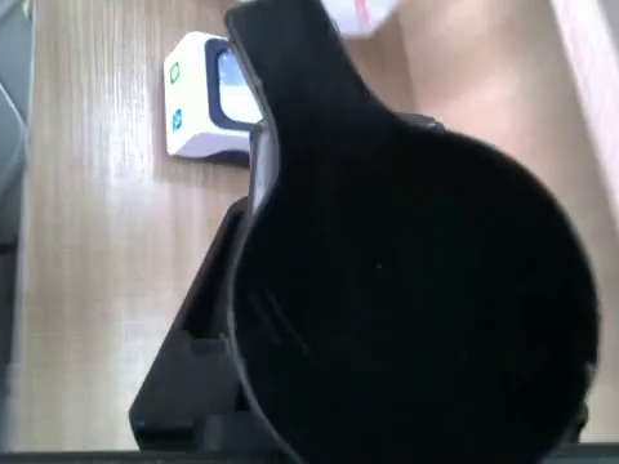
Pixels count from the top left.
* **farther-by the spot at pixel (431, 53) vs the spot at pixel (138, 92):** 242 mm.
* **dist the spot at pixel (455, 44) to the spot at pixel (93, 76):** 457 mm.
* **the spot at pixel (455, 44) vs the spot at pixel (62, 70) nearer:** The spot at pixel (62, 70).
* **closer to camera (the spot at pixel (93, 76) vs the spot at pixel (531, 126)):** The spot at pixel (93, 76).
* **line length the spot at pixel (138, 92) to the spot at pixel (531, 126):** 413 mm.
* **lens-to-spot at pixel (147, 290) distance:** 320 mm.
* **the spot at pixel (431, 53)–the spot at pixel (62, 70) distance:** 476 mm.
